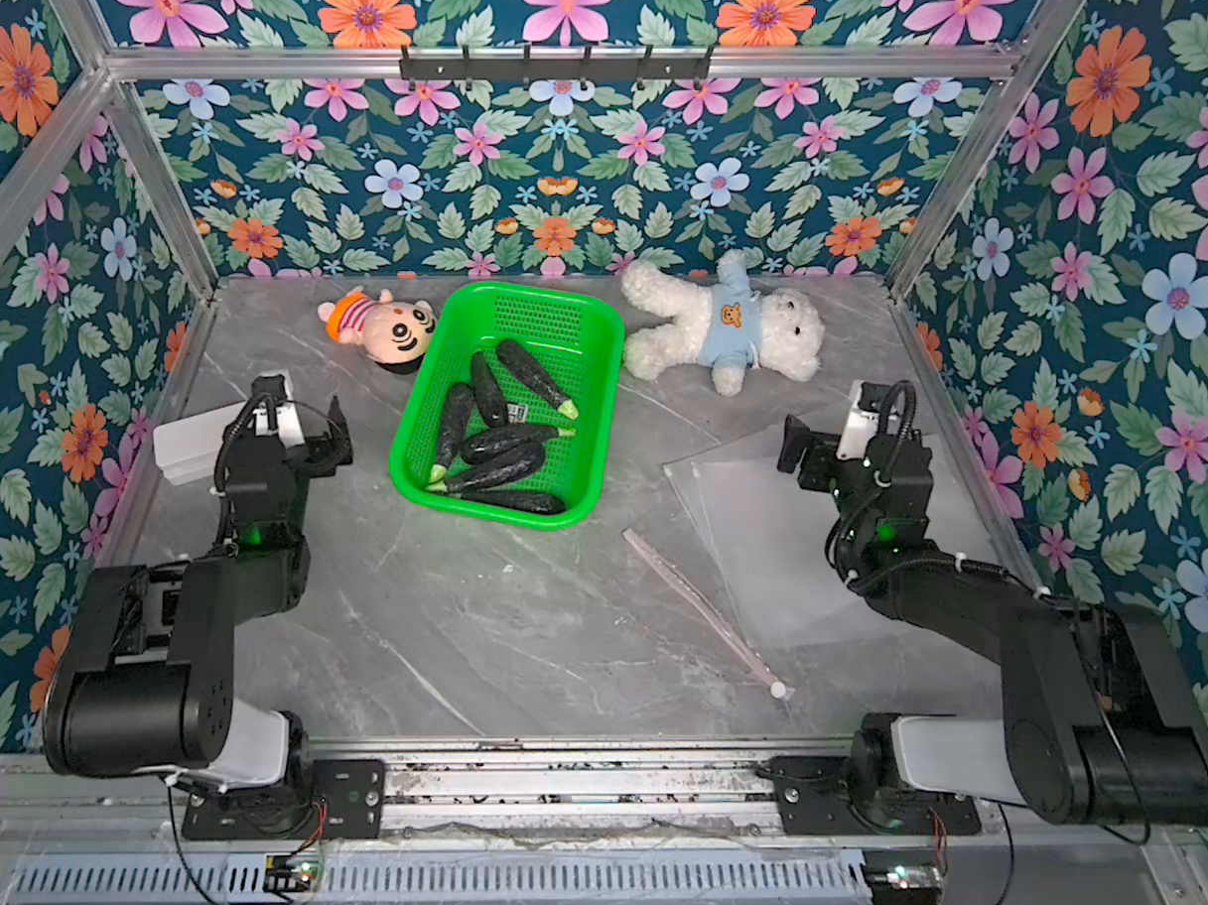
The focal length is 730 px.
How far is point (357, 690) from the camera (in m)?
0.826
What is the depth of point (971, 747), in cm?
55.2
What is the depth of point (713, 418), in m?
1.055
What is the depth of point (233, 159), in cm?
107.9
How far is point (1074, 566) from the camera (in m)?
0.903
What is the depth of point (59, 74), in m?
0.889
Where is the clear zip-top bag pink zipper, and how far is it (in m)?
(725, 626), 0.861 m
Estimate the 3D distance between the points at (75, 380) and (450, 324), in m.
0.492
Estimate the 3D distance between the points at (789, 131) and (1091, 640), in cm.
75.9
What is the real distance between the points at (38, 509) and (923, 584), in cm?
94.7
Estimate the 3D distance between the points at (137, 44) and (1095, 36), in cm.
117.8
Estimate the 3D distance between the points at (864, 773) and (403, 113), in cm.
93.8
